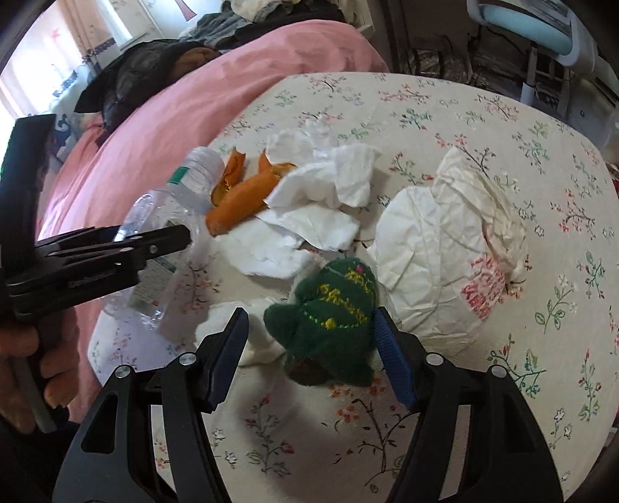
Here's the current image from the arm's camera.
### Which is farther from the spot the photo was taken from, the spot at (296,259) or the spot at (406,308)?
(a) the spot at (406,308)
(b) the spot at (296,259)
b

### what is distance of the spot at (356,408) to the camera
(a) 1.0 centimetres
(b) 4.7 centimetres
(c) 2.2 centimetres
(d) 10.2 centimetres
d

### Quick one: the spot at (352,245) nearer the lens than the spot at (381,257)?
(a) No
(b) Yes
a

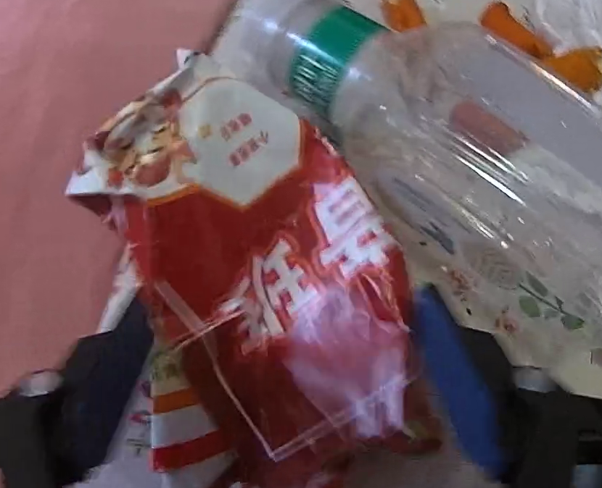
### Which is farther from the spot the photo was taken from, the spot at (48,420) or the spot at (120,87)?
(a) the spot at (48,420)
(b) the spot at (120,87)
b

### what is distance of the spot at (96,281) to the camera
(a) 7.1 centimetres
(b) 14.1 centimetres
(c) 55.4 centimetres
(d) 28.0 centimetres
b

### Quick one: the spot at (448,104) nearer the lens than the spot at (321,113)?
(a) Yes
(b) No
a

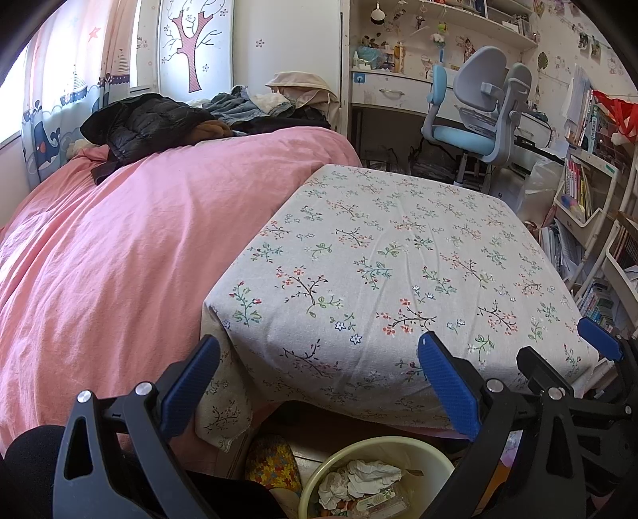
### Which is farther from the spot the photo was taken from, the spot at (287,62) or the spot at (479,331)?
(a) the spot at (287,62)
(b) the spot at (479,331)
a

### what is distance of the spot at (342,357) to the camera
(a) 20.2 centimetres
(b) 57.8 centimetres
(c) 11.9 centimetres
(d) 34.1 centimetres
a

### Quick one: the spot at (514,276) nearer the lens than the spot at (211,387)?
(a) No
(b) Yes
a

